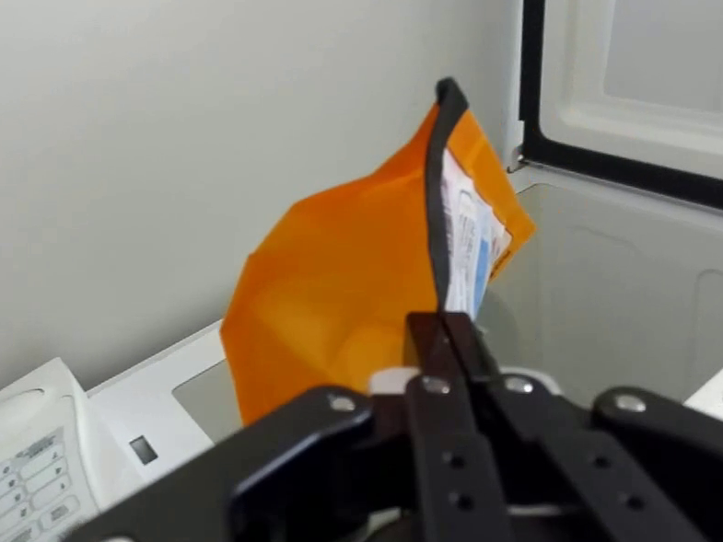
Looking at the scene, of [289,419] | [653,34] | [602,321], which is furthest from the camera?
[602,321]

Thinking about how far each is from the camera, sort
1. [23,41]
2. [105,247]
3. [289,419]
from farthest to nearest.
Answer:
[105,247] > [23,41] > [289,419]

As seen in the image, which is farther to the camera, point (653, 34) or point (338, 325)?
point (653, 34)

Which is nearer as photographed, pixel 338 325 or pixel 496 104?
pixel 338 325

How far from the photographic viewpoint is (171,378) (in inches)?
16.72

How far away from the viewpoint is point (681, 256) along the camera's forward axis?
0.506 m

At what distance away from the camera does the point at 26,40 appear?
34.4cm

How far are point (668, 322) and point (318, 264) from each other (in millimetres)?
431

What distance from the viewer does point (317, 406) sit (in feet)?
0.385

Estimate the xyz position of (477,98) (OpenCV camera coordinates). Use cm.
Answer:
(9.4, -14.2, 56.8)

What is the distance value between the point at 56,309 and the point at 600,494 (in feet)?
1.253

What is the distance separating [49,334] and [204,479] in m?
0.353

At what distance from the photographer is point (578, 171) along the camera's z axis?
1.829 feet

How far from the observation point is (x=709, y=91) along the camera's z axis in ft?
1.536

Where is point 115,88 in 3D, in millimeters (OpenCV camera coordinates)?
(-142, -105, 382)

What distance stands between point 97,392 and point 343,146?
0.797ft

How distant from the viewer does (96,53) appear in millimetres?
368

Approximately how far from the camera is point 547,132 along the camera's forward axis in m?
0.563

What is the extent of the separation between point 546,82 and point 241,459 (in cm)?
50.6

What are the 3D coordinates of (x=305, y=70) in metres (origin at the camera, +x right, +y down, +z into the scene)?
(-0.038, -0.136, 0.457)

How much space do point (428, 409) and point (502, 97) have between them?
506 mm

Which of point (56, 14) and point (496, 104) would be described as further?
point (496, 104)

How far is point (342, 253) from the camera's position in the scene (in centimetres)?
17.6
